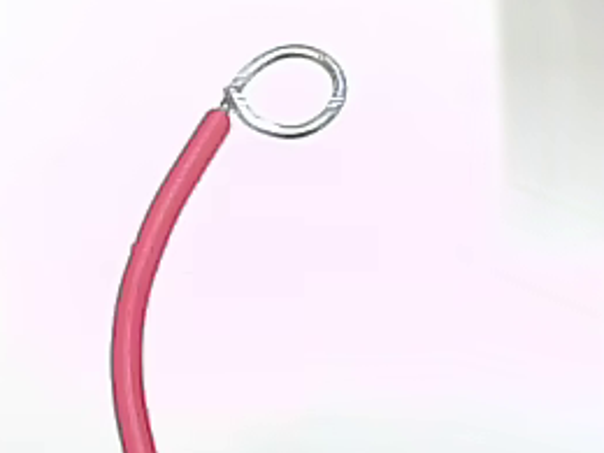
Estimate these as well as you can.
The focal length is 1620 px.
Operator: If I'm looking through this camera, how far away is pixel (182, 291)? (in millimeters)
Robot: 294 millimeters
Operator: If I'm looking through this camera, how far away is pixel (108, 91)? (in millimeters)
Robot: 320 millimeters
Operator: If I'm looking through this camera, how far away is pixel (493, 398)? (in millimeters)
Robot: 278 millimeters
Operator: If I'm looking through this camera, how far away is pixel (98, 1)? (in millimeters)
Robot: 333 millimeters
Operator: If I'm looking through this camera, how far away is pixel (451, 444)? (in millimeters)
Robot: 274 millimeters
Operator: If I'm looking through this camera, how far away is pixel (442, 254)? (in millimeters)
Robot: 294 millimeters
